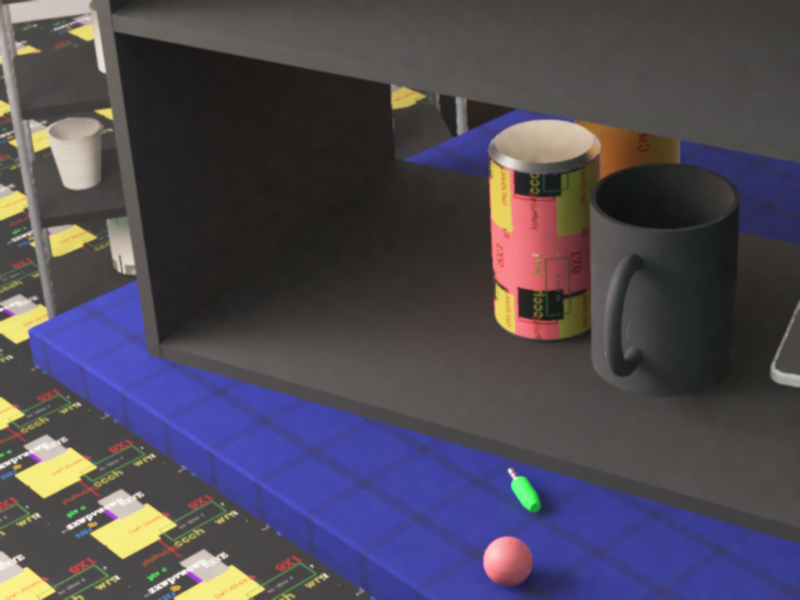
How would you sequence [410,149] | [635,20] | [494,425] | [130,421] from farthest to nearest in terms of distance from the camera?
1. [410,149]
2. [130,421]
3. [494,425]
4. [635,20]

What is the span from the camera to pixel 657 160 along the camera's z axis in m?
1.19

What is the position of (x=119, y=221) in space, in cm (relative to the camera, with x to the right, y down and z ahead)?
(-38.0, -10.6, 256.9)

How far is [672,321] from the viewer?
1.07 meters

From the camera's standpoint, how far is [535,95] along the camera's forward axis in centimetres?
94.4

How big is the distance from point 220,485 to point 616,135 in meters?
0.33

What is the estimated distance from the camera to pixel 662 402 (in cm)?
109.3

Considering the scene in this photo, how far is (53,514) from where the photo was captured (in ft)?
7.13

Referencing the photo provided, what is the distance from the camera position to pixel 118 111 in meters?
1.10

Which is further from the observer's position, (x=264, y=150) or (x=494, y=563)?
(x=264, y=150)

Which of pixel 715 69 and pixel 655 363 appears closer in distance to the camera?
pixel 715 69

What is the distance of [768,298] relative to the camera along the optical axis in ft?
3.89

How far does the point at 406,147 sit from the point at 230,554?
0.70m

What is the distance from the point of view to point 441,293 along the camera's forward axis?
121.5cm

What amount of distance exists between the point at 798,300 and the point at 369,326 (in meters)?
0.27

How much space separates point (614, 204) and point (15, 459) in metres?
1.32

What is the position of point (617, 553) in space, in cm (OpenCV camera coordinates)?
(11.4, 13.3, 99.3)

